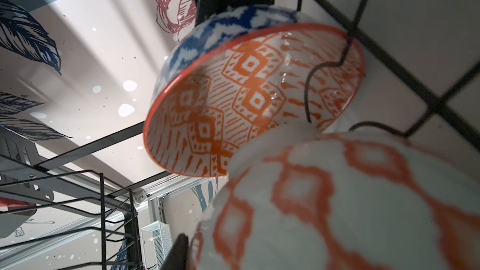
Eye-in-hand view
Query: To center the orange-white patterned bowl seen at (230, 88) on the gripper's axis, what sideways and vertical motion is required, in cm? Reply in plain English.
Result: 1.1 cm right and 3.5 cm up.
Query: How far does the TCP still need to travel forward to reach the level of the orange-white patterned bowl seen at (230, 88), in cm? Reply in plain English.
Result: About 8.7 cm along the axis.
